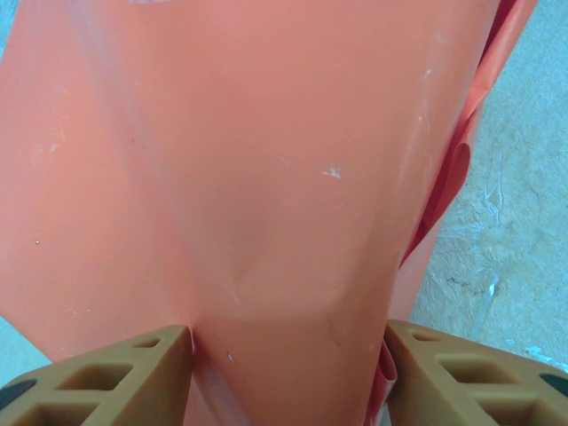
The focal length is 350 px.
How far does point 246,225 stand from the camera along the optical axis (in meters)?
0.079

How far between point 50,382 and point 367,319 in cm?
6.1

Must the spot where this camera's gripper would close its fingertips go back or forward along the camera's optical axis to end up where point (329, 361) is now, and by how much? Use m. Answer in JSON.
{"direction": "back", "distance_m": 0.024}

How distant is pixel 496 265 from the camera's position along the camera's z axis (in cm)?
12.3

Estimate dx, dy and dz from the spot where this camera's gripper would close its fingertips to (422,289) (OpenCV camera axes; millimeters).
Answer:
(54, -4, 39)

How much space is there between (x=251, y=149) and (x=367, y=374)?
55mm

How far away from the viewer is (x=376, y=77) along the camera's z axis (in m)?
0.069

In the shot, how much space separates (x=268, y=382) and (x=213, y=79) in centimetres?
7.5

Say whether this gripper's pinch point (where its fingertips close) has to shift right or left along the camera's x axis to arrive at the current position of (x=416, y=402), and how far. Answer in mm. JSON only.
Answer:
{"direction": "right", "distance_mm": 27}

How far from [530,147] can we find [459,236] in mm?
40

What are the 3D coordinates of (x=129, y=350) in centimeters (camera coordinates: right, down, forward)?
(-3.3, 3.1, 7.6)

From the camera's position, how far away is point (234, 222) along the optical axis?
0.265 feet

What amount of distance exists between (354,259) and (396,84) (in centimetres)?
3.5

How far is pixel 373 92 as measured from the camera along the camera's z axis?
0.069 meters

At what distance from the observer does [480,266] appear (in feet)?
0.410

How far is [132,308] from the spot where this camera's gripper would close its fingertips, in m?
0.046

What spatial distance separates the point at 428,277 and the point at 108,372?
11.1 centimetres

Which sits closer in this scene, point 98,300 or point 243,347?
point 243,347

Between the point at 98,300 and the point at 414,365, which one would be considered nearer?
the point at 414,365

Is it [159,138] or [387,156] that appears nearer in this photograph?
[387,156]

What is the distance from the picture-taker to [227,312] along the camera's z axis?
7.9 cm

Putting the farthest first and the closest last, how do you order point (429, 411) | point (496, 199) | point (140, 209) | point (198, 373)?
point (496, 199), point (140, 209), point (198, 373), point (429, 411)

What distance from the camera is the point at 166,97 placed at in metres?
0.099

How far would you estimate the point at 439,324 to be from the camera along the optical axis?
0.128 metres

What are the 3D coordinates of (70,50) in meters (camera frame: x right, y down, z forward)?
(-0.081, -0.062, 0.132)

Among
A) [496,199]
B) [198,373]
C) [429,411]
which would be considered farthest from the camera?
[496,199]

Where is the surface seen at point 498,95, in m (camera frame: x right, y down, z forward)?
(0.083, -0.044, 0.130)
